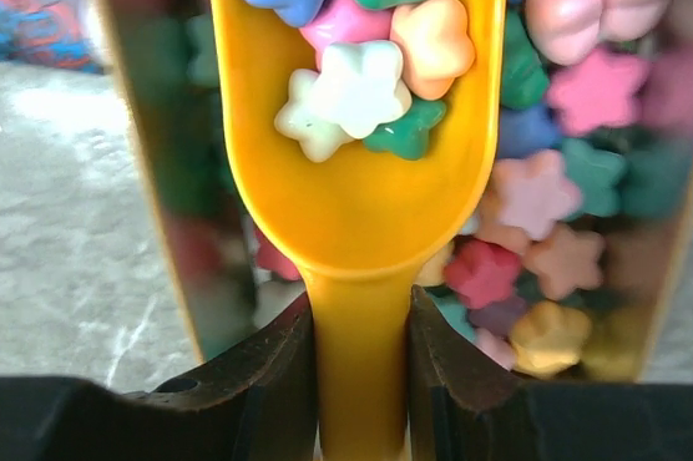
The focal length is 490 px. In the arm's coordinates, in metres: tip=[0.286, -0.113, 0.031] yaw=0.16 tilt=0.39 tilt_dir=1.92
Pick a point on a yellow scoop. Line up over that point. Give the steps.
Yellow scoop: pixel (360, 218)
Spot straight below the gripper: (364, 296)
Offset right in the image ≈ 0.002 m
Offset up in the image ≈ 0.035 m
Image right, in the arm's axes = (cos(yaw), sin(yaw)) = (cos(0.16), sin(0.16)) = (0.987, 0.159)
Image up, in the arm's axes = (-sin(yaw), cos(yaw)) = (-0.159, 0.987)
Move = offset right * image right + offset up * image up = 0.002 * (0.987, 0.159) + 0.035 * (-0.159, 0.987) = (-0.004, 0.035) m
Target = tip + move = (0.286, -0.113) + (-0.004, 0.035) = (0.282, -0.078) m
Length of the move = sqrt((-0.004)^2 + 0.035^2) = 0.035 m
Lined up already (within 0.02 m)? 0.035 >= 0.02, so no
